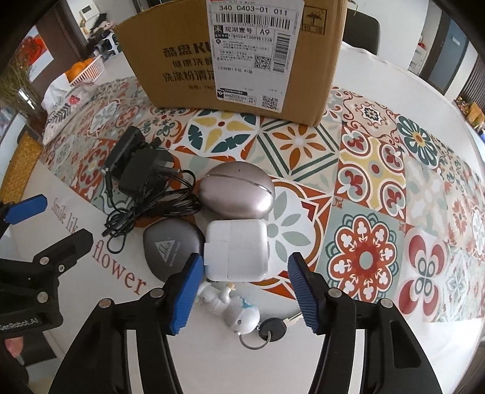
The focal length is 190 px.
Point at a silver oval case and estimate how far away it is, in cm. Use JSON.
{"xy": [238, 190], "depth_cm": 14.1}
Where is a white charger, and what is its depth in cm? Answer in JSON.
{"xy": [238, 251], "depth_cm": 12.4}
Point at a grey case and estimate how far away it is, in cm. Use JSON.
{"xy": [172, 248], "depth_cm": 13.0}
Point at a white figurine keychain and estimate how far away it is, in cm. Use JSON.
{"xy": [233, 306], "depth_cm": 11.7}
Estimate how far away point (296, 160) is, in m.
0.176
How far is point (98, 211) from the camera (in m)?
0.183
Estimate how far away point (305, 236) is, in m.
0.151
